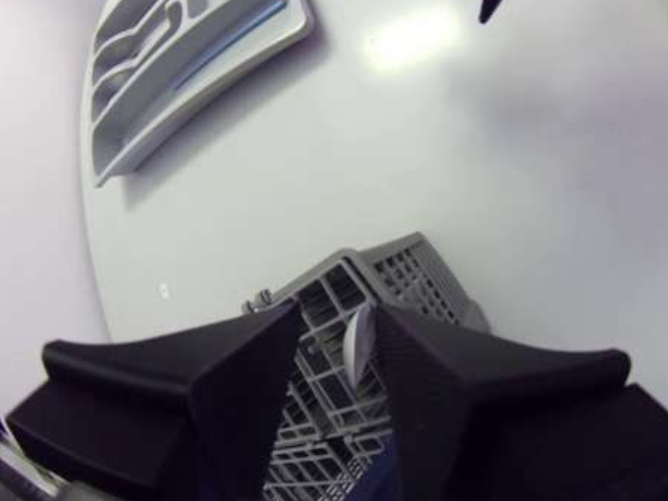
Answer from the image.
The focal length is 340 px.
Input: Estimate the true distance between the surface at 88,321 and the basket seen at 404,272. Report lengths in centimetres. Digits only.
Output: 61.7
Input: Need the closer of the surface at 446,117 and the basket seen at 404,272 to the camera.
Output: basket seen at 404,272
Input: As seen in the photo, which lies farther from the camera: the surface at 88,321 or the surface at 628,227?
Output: surface at 88,321
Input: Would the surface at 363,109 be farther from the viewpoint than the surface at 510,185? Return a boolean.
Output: True
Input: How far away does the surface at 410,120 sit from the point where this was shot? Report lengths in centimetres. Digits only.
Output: 22.5
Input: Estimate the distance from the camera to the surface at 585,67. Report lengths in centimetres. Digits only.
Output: 15.7
